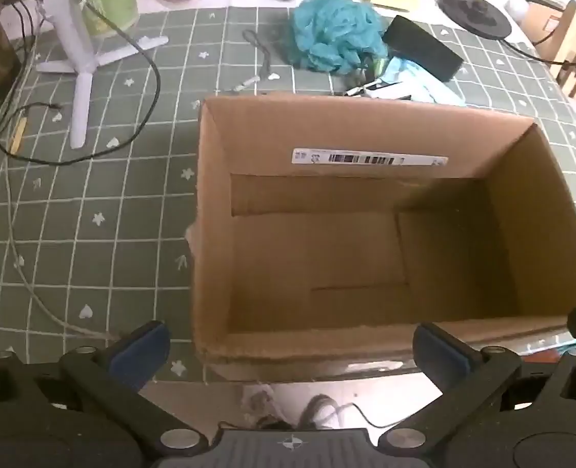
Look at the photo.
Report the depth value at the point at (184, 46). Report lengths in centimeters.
48 cm
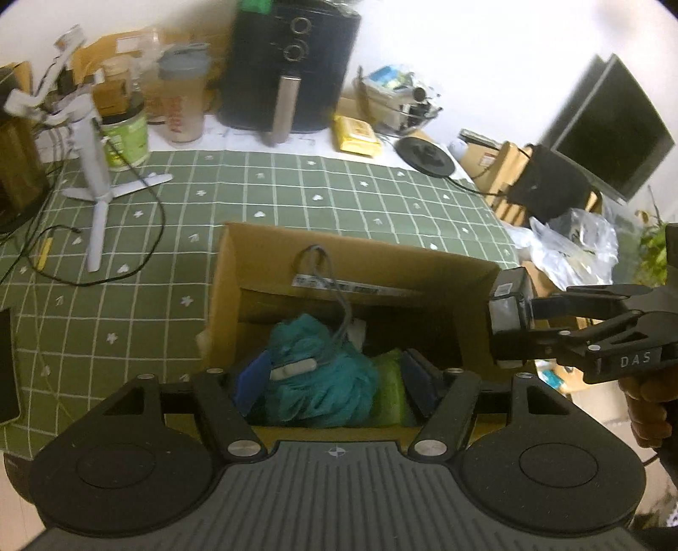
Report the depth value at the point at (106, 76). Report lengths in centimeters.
31 cm
